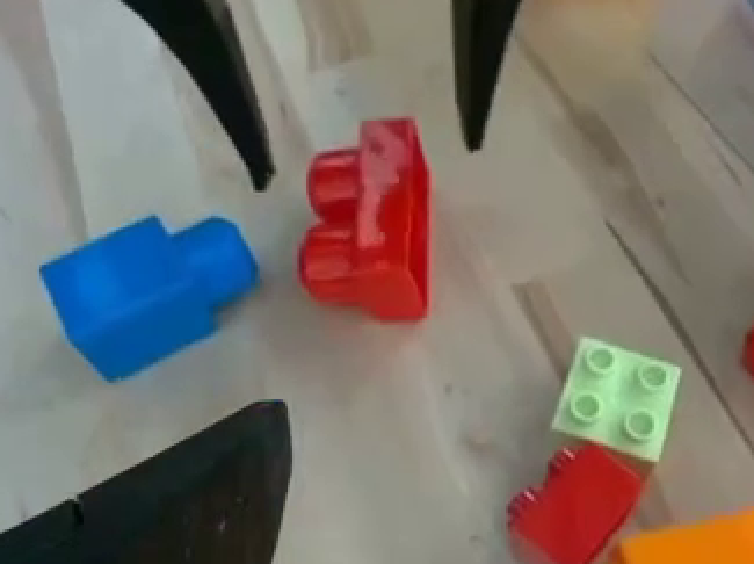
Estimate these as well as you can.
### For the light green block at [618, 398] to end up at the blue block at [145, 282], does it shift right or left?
left

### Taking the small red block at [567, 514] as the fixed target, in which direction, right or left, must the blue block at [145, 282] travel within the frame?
right

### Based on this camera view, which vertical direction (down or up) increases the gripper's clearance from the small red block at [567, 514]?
up

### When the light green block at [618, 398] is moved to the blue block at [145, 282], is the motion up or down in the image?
up

